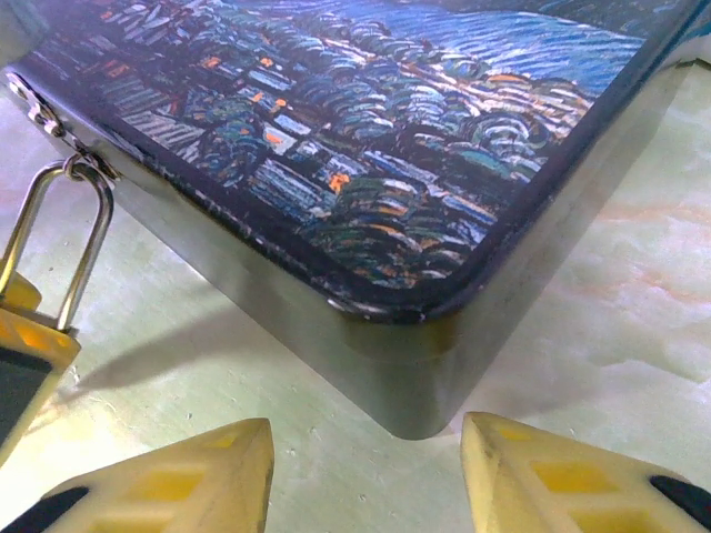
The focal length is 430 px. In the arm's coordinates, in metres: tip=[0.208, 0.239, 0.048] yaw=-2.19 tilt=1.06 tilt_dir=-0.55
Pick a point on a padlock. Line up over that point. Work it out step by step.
Padlock: at (40, 347)
Where the gripper would land: (385, 470)
Offset right in the picture ≈ -0.088 m
Offset up in the picture ≈ 0.027 m
Picture right, in the arm's axes = (cos(yaw), sin(yaw)) = (cos(-2.19), sin(-2.19)) = (-0.580, -0.814)
Picture up, in the arm's axes = (-sin(yaw), cos(yaw)) = (0.814, -0.580)
Move = offset right · picture right + offset up · picture up = -0.088 · (-0.580, -0.814) + 0.027 · (0.814, -0.580) = (0.073, 0.056) m
Target = tip + move = (0.208, 0.239) + (0.073, 0.056) = (0.281, 0.295) m
Length of the move = √(0.073² + 0.056²) = 0.092 m
Lined up to begin with (within 0.02 m)? 0.092 ≥ 0.02, so no
